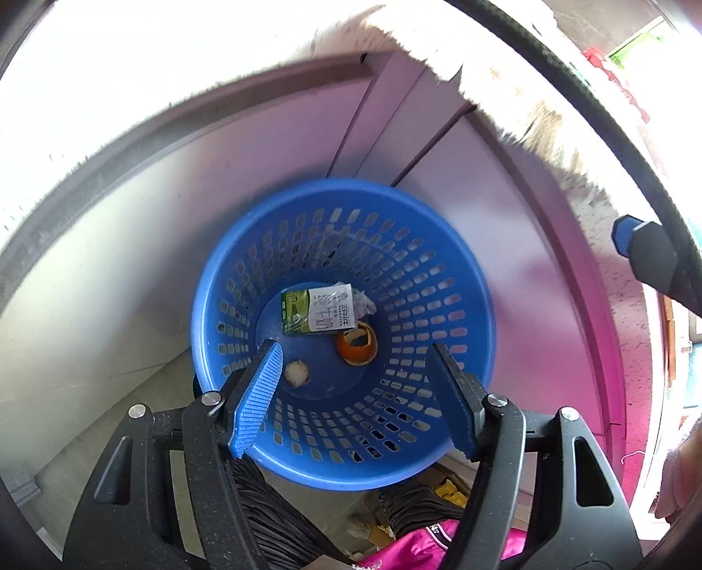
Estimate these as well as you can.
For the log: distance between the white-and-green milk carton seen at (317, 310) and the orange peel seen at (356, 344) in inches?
~3.6 in
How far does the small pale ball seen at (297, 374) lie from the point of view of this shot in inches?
Close to 15.1 in.
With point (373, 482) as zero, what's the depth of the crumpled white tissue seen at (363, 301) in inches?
The gap is 10.1 in.
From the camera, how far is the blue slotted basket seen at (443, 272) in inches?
About 10.6 in.
